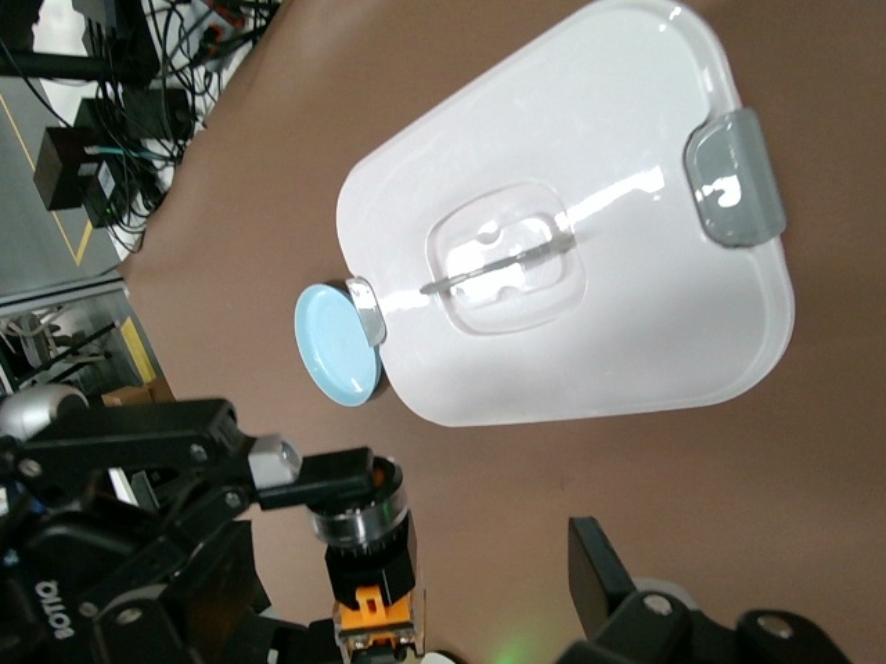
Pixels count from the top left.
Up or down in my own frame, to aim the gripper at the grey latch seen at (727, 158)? up
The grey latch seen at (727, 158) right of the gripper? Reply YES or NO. YES
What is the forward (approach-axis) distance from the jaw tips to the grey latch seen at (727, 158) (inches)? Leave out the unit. 4.6
